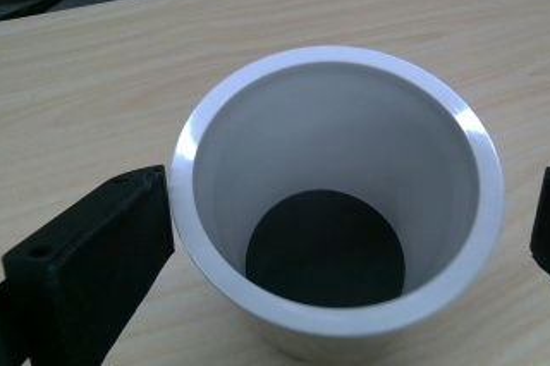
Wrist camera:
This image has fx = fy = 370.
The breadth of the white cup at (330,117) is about 8.7 cm.
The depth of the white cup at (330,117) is 13.5 cm.
